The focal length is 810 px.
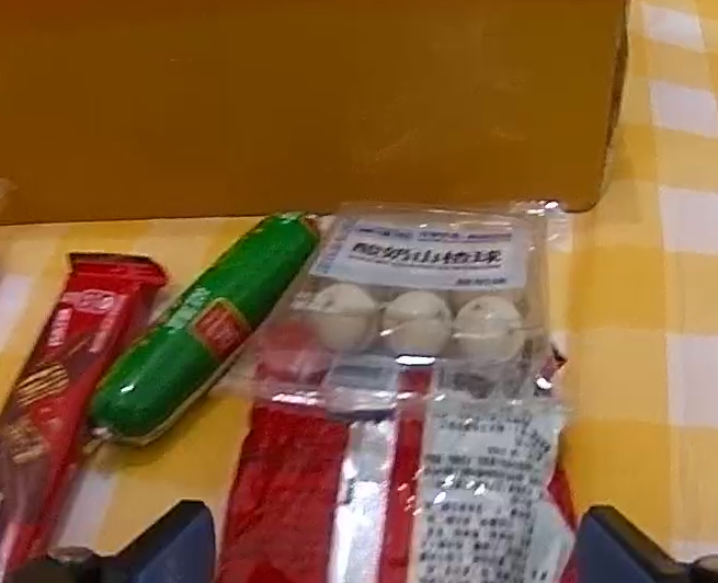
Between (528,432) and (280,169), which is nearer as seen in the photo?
(528,432)

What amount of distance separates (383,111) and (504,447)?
0.105 metres

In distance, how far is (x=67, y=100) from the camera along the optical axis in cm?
23.2

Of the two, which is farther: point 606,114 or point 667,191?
point 667,191

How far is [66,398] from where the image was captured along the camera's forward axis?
209 millimetres

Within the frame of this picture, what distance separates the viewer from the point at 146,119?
0.238 meters

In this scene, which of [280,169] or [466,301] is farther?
[280,169]

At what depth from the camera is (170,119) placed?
0.777 feet

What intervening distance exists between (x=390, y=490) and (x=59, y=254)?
0.496 feet

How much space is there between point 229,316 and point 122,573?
11.8 centimetres

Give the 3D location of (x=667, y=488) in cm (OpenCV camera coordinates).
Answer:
(7.5, 4.8, 18.7)

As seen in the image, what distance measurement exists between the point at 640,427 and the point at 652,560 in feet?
0.336

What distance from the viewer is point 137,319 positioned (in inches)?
9.16

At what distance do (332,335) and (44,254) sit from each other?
0.125m

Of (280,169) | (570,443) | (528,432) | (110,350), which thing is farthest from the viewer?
(280,169)

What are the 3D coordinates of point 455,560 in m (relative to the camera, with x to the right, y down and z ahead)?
(0.019, 0.054, 0.159)

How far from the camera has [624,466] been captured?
0.193m

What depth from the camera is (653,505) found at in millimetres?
185

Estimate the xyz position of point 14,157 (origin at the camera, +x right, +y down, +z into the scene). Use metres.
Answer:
(-0.113, -0.044, 0.251)

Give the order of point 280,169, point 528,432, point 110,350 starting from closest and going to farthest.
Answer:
point 528,432, point 110,350, point 280,169

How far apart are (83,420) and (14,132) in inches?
3.86

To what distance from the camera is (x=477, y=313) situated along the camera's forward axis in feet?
0.626

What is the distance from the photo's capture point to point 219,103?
0.232 metres
